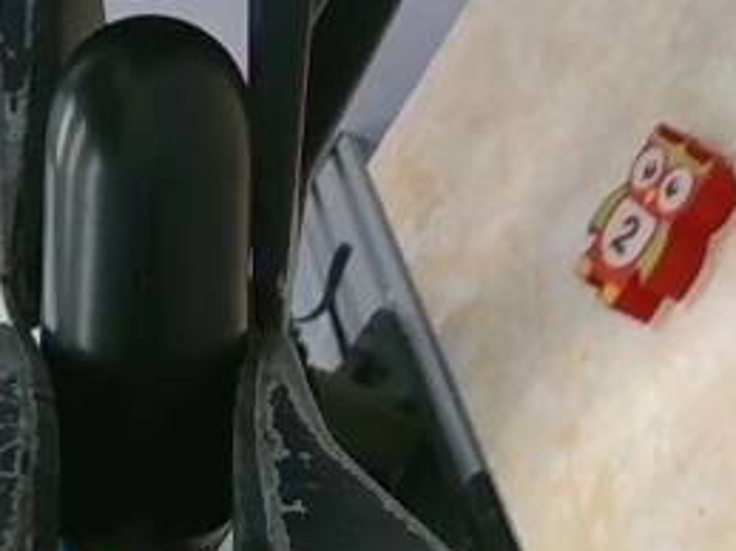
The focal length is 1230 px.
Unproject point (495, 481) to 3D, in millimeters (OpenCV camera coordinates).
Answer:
(53, 88, 548)

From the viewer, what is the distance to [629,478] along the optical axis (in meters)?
0.48

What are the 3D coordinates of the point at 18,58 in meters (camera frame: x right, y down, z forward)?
(-0.042, -0.026, 0.144)

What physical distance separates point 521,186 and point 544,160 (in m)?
0.02

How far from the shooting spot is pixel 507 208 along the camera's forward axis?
0.63 metres

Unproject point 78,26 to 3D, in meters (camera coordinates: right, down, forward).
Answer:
(-0.038, -0.033, 0.157)

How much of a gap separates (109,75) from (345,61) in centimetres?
6.6

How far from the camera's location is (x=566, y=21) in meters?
0.65

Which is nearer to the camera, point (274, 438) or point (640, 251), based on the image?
point (274, 438)

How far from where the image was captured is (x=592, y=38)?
2.022 ft

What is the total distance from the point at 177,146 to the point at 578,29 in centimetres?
53.7

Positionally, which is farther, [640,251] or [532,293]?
[532,293]

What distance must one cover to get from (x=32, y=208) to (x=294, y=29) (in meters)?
0.04

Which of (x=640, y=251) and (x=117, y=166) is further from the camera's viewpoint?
(x=640, y=251)

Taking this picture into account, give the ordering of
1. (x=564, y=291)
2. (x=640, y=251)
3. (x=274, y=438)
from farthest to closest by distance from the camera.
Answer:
(x=564, y=291)
(x=640, y=251)
(x=274, y=438)

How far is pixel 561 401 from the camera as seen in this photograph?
20.81 inches

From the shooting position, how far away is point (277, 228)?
14.9 cm

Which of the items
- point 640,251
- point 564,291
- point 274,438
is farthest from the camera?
point 564,291

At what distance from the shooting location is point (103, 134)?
12.3 centimetres

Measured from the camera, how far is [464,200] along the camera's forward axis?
2.209 feet

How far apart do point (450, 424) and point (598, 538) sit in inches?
4.91

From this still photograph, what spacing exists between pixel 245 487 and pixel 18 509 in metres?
0.02

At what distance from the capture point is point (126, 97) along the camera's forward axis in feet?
0.41
